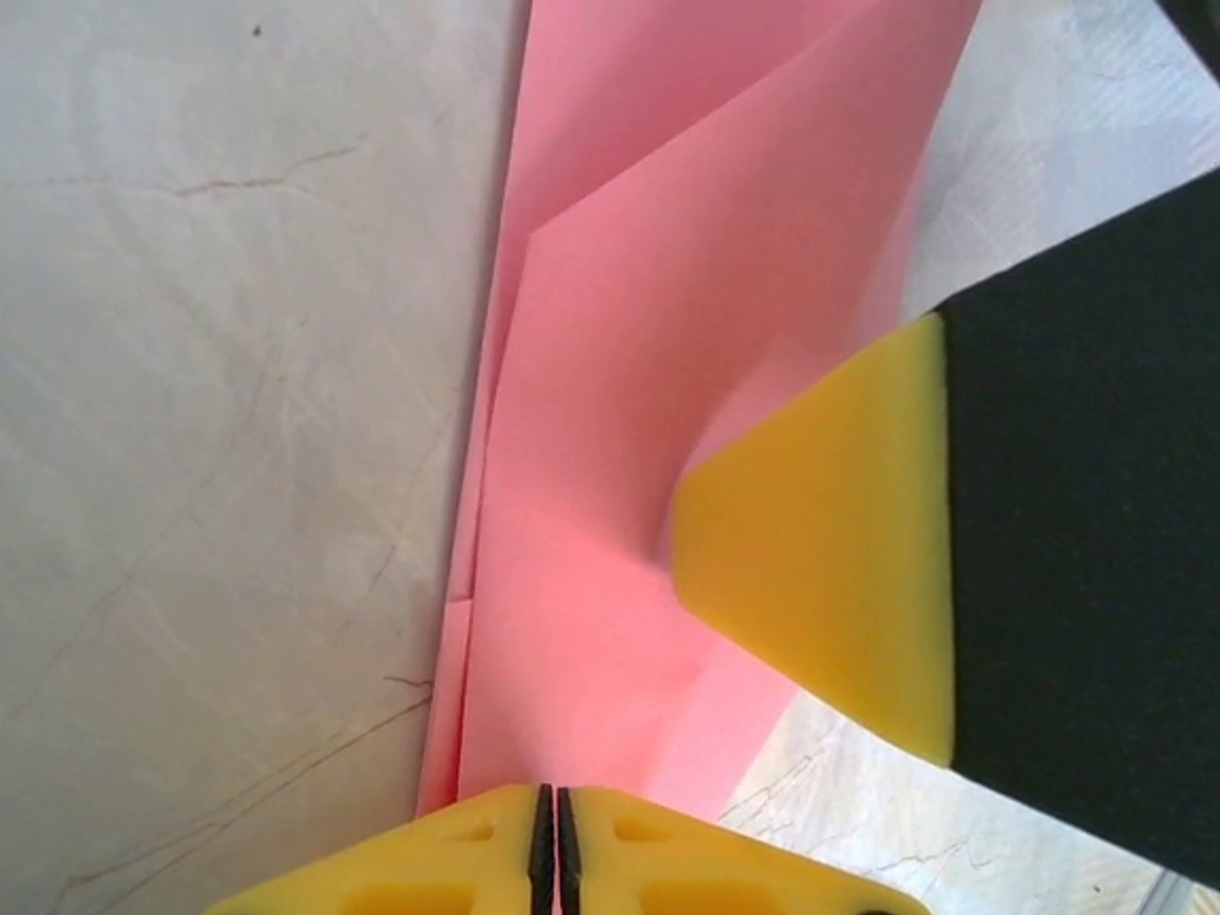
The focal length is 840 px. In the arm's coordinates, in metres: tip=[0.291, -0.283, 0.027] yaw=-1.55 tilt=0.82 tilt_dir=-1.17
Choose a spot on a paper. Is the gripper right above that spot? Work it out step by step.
Paper: at (709, 223)
Where the gripper would land: (501, 798)
Gap right in the image ≈ 0.034 m
Gap up in the image ≈ 0.068 m
Image right, in the arm's axes = (cos(yaw), sin(yaw)) = (cos(-1.55), sin(-1.55)) = (0.021, -1.000)
Image up, in the arm's axes = (-sin(yaw), cos(yaw)) = (1.000, 0.021)
Move = gap right × image right + gap up × image up = 0.034 × (0.021, -1.000) + 0.068 × (1.000, 0.021) = (0.069, -0.033) m
Target = tip + move = (0.291, -0.283) + (0.069, -0.033) = (0.360, -0.316) m
Length of the move = √(0.069² + (-0.033)²) = 0.076 m
Lined up (within 0.02 m)? 0.076 ≥ 0.02, so no
